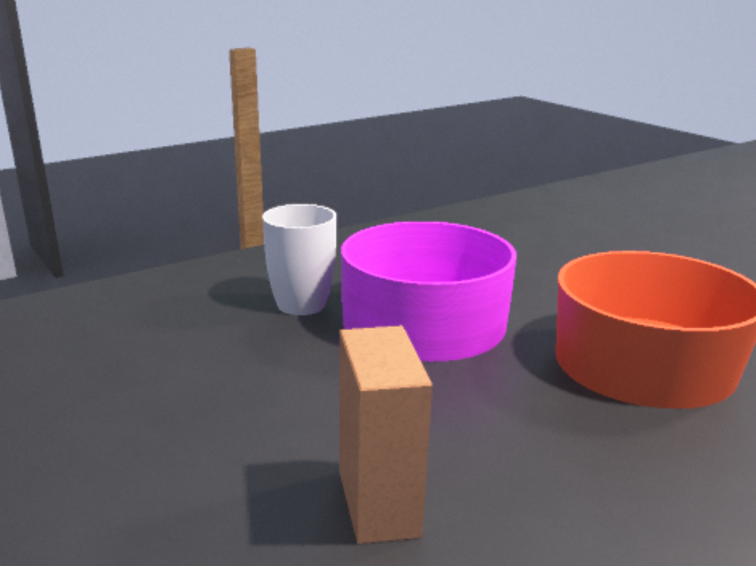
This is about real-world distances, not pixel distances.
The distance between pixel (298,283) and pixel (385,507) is 24.3 cm.
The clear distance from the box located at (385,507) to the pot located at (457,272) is 11.7 cm.
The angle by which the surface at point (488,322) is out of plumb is 2°.
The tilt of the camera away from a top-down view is 67°.
